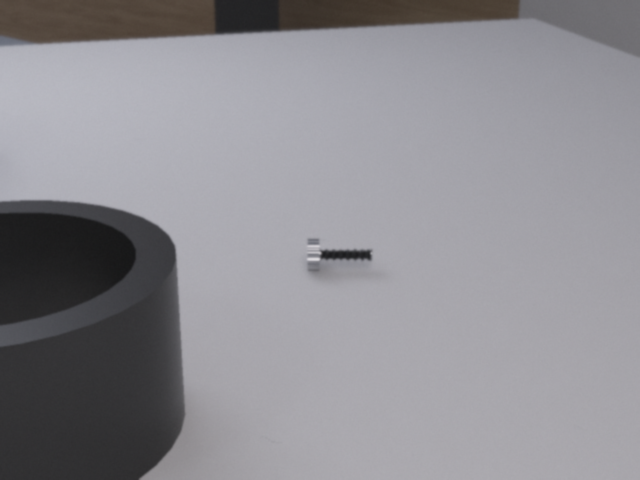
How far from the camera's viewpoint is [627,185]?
472mm

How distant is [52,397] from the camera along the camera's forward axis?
9.25 inches

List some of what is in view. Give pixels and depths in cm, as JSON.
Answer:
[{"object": "bolt", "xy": [331, 255], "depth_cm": 37.9}]

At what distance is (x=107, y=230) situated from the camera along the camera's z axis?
11.58 inches

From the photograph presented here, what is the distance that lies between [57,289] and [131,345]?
0.073 metres

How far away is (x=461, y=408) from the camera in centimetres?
29.3

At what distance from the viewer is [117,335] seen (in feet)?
0.795

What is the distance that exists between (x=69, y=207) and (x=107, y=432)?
8.4cm

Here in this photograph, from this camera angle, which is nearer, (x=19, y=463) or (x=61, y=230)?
(x=19, y=463)

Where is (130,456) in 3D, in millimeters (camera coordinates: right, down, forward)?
(-47, 54, 256)

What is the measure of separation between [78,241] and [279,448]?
0.087 meters

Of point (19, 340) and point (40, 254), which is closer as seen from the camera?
point (19, 340)

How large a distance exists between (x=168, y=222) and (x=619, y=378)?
7.88 inches

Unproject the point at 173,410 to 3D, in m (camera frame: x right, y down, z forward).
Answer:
(-0.039, 0.045, 0.273)

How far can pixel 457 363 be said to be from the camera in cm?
31.7

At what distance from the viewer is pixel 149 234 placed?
0.286 metres

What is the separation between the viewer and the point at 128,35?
4.444m

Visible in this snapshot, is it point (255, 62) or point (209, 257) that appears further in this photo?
point (255, 62)
